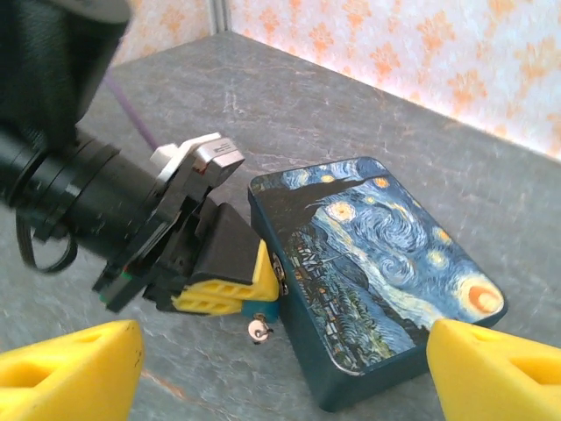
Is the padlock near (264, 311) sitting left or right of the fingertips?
The answer is left.
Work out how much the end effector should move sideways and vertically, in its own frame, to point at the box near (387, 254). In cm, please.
Aligning the claw with the box near (387, 254) in the gripper's own frame takes 7.3cm to the right and 6.4cm down.
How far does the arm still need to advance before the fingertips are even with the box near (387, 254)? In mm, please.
I'd say 136mm.
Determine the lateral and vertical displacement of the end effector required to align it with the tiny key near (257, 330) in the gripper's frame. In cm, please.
To center the tiny key near (257, 330) on the tool axis, the gripper moves 1.7cm to the left and 9.1cm down.
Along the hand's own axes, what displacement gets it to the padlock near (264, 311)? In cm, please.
Measured from the fingertips in the tool frame, the padlock near (264, 311) lies 1.4cm to the left, 9.3cm down and 10.9cm forward.
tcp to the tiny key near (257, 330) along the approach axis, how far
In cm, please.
Around 9.2cm to go.
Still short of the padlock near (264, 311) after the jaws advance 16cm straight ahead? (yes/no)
no
